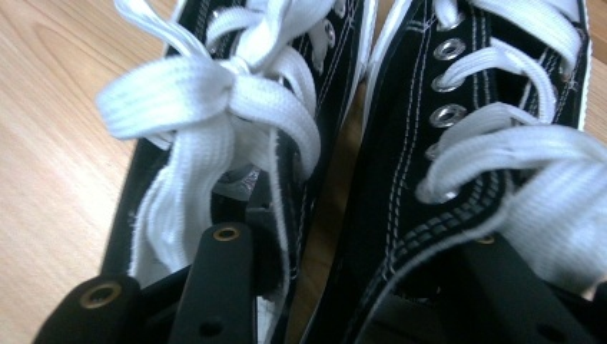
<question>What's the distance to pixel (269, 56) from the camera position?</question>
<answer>Around 75 mm.</answer>
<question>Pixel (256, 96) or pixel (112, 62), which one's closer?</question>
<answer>Pixel (256, 96).</answer>
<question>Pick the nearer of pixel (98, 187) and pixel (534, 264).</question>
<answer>Pixel (534, 264).</answer>
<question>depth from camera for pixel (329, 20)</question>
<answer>Around 113 mm.</answer>
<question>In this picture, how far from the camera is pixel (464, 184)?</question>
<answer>Around 72 mm.</answer>
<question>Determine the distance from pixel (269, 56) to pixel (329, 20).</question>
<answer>Around 51 mm.</answer>
